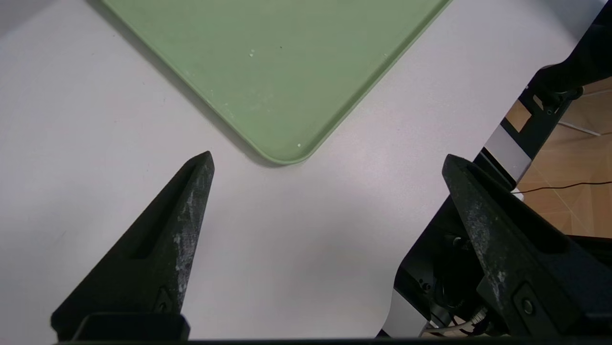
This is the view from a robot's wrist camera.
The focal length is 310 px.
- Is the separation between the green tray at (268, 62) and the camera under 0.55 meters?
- Yes
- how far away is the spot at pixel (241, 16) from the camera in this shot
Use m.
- 0.276 meters
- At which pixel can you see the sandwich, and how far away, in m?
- I can't see the sandwich here.
